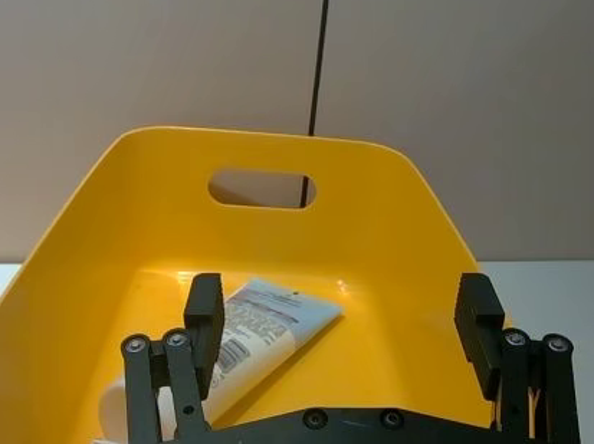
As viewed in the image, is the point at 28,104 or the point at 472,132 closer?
the point at 28,104

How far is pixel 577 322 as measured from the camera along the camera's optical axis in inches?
17.98

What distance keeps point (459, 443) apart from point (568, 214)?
17.60 inches

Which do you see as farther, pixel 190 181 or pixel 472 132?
pixel 472 132

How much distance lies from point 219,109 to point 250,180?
6.3cm

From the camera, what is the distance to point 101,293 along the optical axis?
357mm

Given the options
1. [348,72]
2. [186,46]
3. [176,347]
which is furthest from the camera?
[348,72]

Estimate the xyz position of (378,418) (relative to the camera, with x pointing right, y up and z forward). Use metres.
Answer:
(0.018, -0.042, 0.124)

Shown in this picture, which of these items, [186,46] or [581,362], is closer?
[186,46]

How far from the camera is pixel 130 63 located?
15.07 inches

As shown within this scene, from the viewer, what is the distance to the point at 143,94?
395 millimetres

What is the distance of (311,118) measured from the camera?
1.390 feet

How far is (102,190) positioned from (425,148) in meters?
0.248

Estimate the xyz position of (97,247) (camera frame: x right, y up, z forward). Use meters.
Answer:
(-0.120, -0.015, 0.344)

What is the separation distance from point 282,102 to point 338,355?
184 mm

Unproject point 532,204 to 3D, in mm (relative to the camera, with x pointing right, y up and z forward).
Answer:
(208, 16, 495)

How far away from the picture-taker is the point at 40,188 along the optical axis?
41.9cm

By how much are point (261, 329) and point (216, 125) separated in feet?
0.511

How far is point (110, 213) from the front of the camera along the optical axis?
0.366m

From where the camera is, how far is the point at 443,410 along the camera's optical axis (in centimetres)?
29.3

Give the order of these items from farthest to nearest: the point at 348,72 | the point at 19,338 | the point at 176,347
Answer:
the point at 348,72, the point at 19,338, the point at 176,347

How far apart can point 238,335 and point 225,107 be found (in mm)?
168

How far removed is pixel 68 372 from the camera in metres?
0.293
